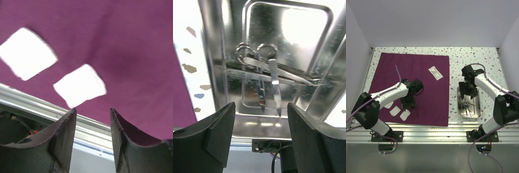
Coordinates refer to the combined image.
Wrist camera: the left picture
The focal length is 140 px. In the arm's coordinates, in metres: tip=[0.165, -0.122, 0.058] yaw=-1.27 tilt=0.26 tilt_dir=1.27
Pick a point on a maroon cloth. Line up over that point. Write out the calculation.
Maroon cloth: pixel (146, 54)
Going straight down, the gripper lands at: (102, 83)
Error right in the picture ≈ 0.046 m
Error up in the picture ≈ 0.047 m
Picture right, in the arm's axes = (cos(yaw), sin(yaw)) = (cos(-1.27), sin(-1.27)) = (0.296, -0.955)
Picture up, in the arm's axes = (-sin(yaw), cos(yaw)) = (0.955, 0.296)
Move = error right * picture right + error up * picture up = 0.046 * (0.296, -0.955) + 0.047 * (0.955, 0.296) = (0.059, -0.030) m
Target = tip + move = (0.165, -0.122) + (0.059, -0.030) = (0.224, -0.152) m
Length of the move = sqrt(0.059^2 + (-0.030)^2) = 0.066 m
Lined up already (within 0.02 m)? 0.066 >= 0.02, so no
